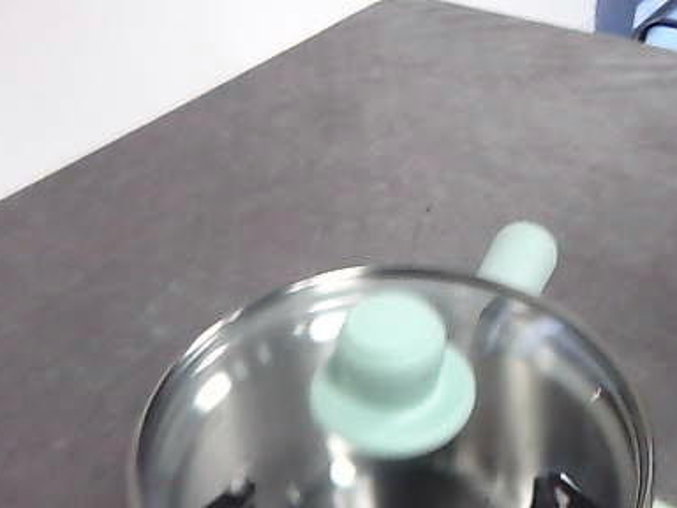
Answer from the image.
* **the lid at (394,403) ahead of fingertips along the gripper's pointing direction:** 3 in
